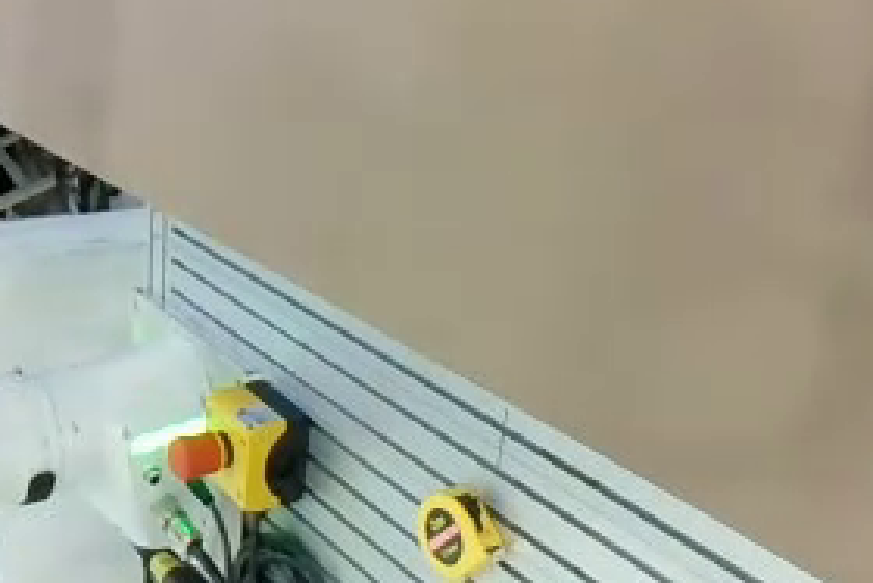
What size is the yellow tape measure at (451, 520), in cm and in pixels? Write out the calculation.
Physical span: about 5.7 cm
Endpoints: (437, 492), (476, 570)
Span in pixels = sqrt((476 - 437)^2 + (570 - 492)^2) = 87 px
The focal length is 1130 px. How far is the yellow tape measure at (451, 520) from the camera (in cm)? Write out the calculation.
Depth = focal length * physical span / span in pixels = 1130 * 5.7 / 87 = 74.0 cm
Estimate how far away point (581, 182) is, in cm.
43.0
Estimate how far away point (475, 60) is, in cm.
46.7
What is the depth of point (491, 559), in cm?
72.0
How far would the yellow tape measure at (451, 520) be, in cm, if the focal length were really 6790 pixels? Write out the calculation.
Depth = focal length * physical span / span in pixels = 6790 * 5.7 / 87 = 444.9 cm
